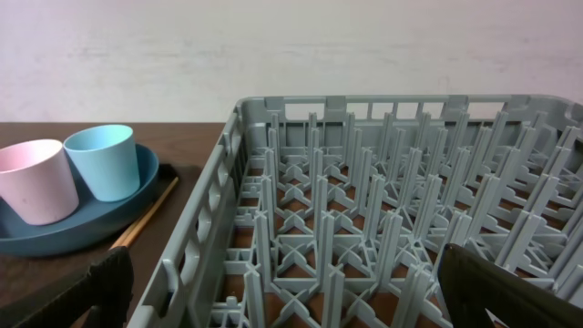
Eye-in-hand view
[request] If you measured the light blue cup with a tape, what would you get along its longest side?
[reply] 98 mm
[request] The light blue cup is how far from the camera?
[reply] 336 mm
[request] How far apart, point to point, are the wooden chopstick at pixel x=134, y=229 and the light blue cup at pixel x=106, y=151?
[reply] 94 mm
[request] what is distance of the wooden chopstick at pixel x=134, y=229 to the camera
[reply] 336 mm
